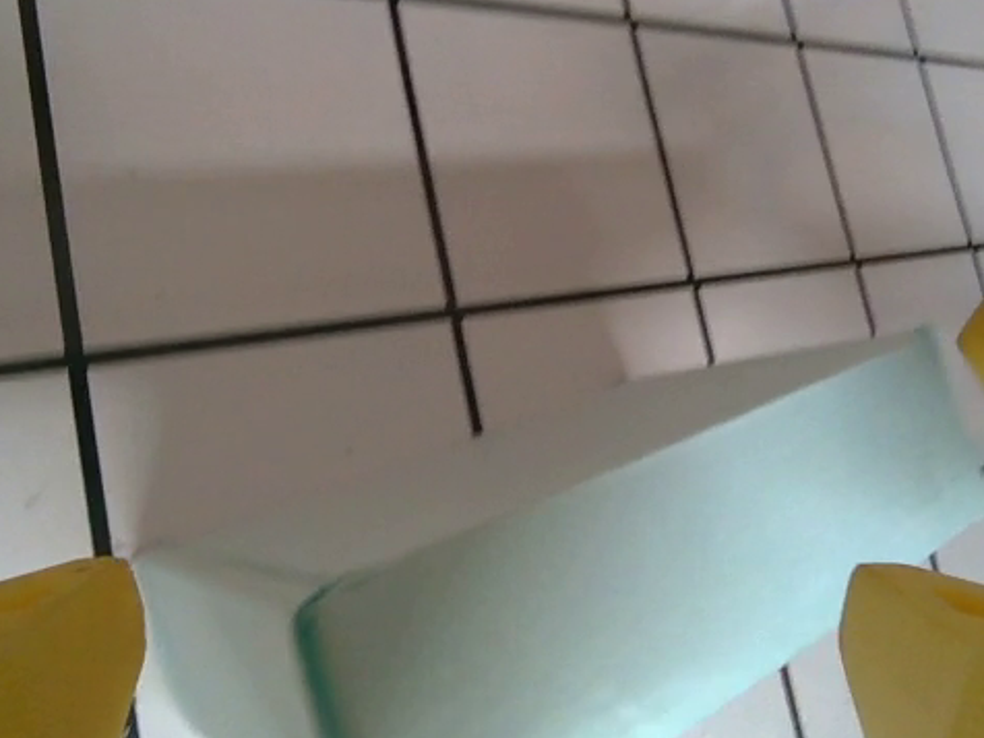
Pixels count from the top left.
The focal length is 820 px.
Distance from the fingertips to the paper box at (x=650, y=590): 3.9 cm.
